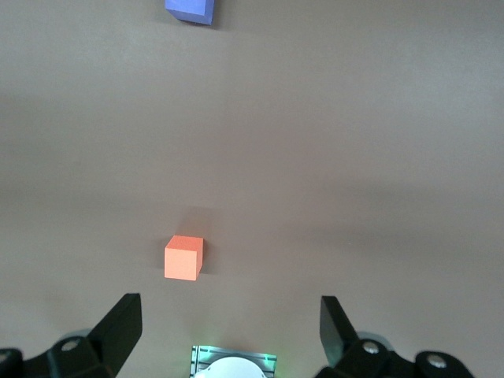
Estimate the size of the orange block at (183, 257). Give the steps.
Actual size ≈ 8.3 cm
Edge pixels: (181, 279), (185, 236)
Apparent size = √((185 − 181)² + (279 − 236)²) = 43 px
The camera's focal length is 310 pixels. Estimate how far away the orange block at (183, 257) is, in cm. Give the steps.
Depth = focal length × actual size / apparent size = 310 × 8.3 / 43 = 59.8 cm
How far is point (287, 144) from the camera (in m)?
0.56
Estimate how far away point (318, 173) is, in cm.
57.1
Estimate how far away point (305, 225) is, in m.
0.60
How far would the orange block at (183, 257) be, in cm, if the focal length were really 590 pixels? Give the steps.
Depth = focal length × actual size / apparent size = 590 × 8.3 / 43 = 113.9 cm
